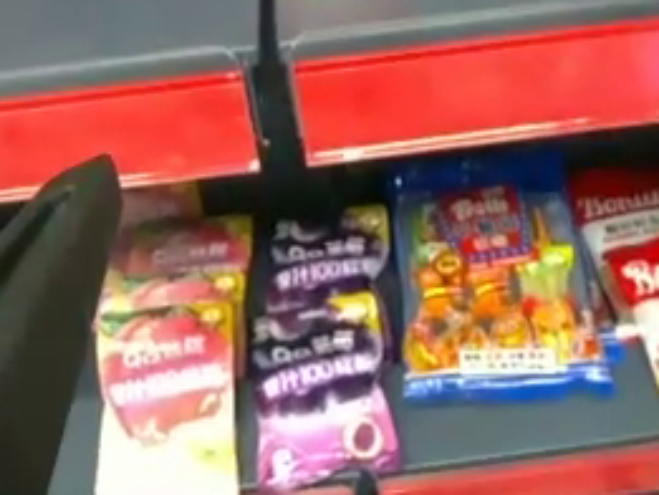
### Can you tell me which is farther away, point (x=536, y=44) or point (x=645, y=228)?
point (x=645, y=228)

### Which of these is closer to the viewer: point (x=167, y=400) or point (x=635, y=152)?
point (x=167, y=400)

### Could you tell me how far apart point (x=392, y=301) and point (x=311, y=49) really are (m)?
about 0.423 m

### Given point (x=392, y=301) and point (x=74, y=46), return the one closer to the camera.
point (x=74, y=46)

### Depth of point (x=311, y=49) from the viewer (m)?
about 0.307 m

